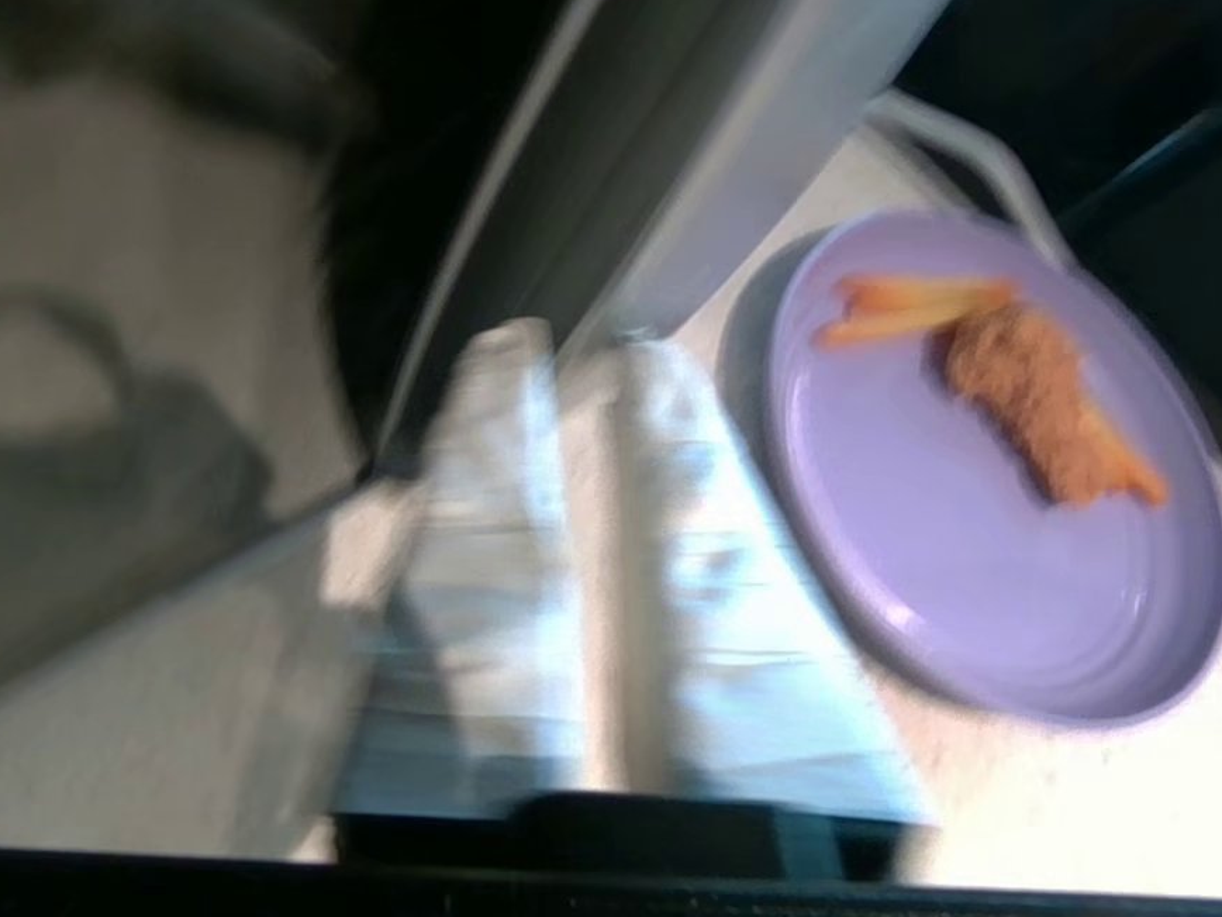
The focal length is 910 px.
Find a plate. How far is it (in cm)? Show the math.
Pixel: (1041, 609)
Endpoints: (944, 215), (1045, 721)
Apparent size = √((1045 − 944)² + (721 − 215)²) = 516 px
Real size ≈ 19.8 cm
Distance from the camera = focal length × real size / apparent size = 910 × 19.8 / 516 = 34.9 cm
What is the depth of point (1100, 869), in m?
0.30
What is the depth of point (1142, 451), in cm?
38.3
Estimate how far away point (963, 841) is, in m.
0.29
